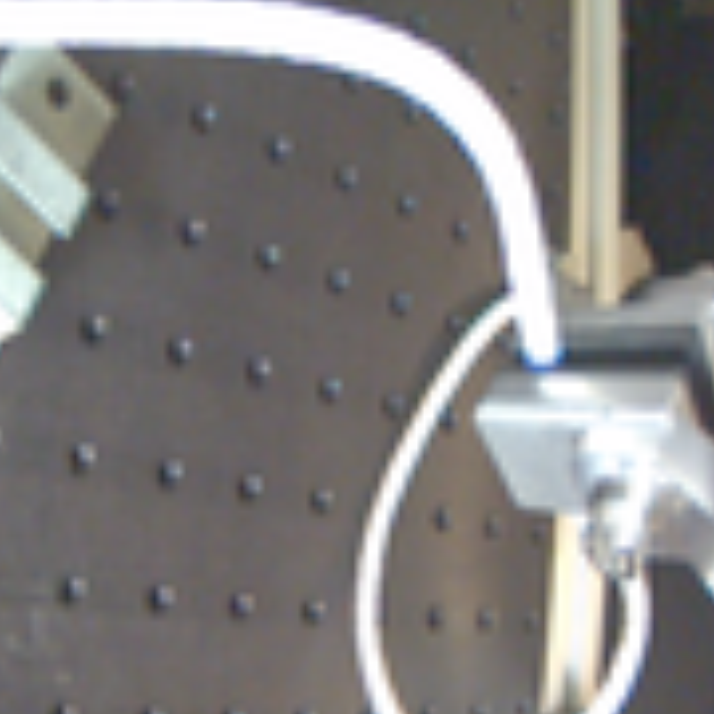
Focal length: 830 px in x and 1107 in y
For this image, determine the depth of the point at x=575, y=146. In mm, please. 354 mm
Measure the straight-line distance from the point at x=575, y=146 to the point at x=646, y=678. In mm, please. 188 mm
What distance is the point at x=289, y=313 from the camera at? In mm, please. 255 mm
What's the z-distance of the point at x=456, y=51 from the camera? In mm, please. 305 mm
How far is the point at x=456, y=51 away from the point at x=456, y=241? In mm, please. 55 mm
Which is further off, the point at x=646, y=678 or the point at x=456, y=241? the point at x=646, y=678
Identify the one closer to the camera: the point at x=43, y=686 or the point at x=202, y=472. the point at x=43, y=686
